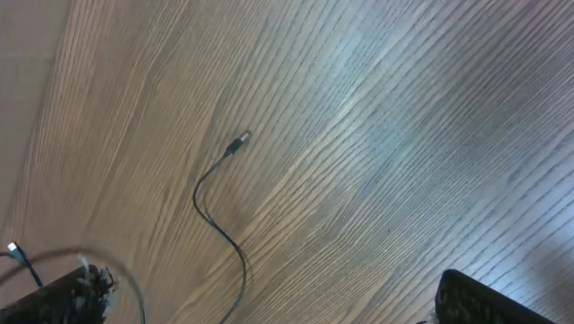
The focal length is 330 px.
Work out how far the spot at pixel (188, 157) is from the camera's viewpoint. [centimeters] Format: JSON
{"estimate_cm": 43.7}
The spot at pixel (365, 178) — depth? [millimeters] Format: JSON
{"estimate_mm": 364}
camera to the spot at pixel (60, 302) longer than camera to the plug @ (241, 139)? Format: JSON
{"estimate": false}
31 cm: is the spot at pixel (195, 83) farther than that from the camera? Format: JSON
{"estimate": true}
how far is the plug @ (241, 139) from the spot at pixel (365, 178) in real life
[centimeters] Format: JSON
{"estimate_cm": 15.1}
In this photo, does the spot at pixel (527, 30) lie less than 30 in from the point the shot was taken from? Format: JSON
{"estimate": true}
